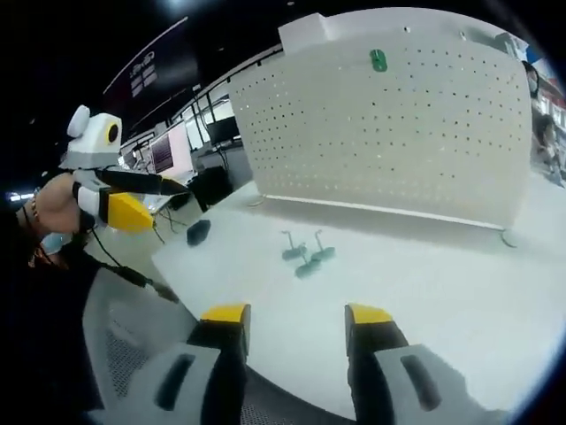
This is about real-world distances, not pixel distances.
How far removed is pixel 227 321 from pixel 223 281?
0.267 meters

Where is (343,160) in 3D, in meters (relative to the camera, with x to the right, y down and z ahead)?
(0.102, -0.118, 0.372)

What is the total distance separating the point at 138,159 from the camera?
3.181m

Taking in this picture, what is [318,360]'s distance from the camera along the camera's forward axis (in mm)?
170

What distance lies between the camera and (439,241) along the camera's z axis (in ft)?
0.873

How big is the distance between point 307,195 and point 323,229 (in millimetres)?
133

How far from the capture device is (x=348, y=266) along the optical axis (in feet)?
0.938

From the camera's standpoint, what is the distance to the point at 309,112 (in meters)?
0.347

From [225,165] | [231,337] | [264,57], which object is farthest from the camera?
[264,57]

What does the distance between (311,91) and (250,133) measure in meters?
0.214

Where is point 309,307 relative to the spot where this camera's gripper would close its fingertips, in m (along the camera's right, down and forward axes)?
(0.008, 0.071, 0.112)

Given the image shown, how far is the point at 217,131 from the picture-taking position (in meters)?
2.588

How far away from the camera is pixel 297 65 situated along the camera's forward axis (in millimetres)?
290

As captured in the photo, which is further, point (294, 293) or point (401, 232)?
point (401, 232)

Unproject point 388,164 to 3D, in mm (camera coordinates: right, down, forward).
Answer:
(181, -102, 320)

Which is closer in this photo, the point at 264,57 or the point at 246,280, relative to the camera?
the point at 246,280

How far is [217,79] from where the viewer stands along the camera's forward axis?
366.2 centimetres

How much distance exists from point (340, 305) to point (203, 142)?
5.943 meters

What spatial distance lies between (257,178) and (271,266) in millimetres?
315

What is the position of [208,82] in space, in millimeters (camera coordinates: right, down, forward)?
(-2349, -3642, 3701)

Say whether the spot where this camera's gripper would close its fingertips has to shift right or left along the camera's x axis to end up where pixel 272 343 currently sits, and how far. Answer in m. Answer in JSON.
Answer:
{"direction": "left", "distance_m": 0.040}

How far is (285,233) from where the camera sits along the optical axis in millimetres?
401

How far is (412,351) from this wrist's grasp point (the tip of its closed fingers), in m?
0.088

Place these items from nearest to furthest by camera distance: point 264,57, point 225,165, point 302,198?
point 302,198
point 225,165
point 264,57

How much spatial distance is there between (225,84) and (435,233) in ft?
17.490

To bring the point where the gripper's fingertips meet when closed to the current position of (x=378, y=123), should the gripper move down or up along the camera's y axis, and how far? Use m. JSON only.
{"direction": "up", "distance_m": 0.226}
